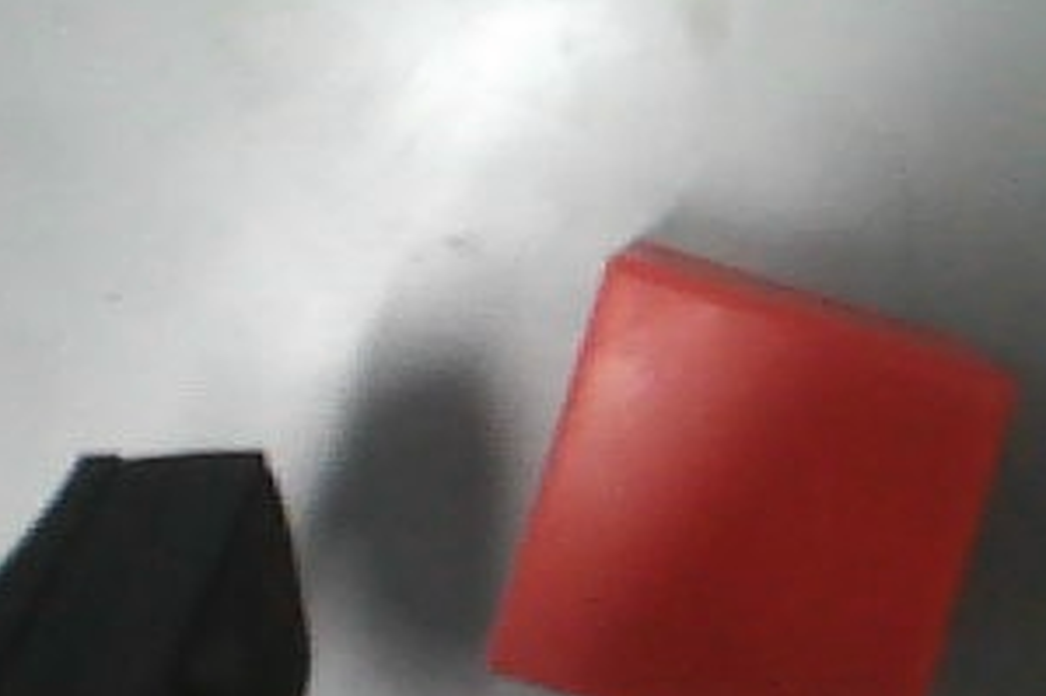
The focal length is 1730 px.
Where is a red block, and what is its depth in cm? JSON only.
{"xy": [774, 456], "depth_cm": 13.4}
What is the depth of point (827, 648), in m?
0.133
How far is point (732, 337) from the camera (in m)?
0.134
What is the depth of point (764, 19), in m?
0.177
